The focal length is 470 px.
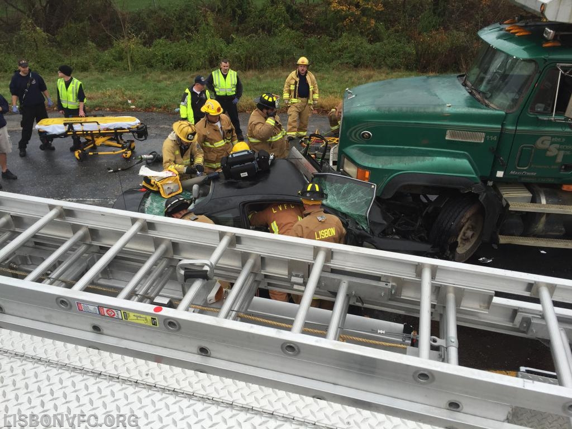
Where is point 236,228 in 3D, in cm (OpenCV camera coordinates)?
(-33, 10, 312)

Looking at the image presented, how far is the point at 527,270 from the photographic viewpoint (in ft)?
17.9

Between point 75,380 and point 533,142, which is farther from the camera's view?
point 533,142

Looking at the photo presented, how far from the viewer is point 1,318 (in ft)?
9.43

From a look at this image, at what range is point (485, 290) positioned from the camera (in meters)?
2.78

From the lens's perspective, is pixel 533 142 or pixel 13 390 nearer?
pixel 13 390

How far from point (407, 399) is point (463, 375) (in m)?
0.35

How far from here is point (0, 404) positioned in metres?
2.38

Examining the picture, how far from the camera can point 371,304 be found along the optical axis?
317 cm

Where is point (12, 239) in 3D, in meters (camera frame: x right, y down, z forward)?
(-2.17, 0.20, 3.71)

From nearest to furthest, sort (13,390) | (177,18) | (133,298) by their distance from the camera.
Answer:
1. (13,390)
2. (133,298)
3. (177,18)

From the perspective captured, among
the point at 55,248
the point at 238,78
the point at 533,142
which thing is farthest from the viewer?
the point at 238,78

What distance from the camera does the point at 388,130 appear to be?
508cm

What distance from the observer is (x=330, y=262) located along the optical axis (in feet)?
9.87

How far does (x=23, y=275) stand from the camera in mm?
3730

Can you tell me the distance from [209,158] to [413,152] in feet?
9.23

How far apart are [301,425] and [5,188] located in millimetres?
7481

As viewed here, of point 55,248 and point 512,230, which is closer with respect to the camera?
point 55,248

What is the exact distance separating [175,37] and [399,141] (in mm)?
18660

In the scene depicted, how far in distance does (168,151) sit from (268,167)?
6.21 feet

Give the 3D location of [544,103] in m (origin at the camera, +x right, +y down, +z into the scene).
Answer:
(2.59, -1.11, 4.66)

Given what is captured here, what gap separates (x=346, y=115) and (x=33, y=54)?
18.5 meters

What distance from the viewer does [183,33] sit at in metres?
21.1
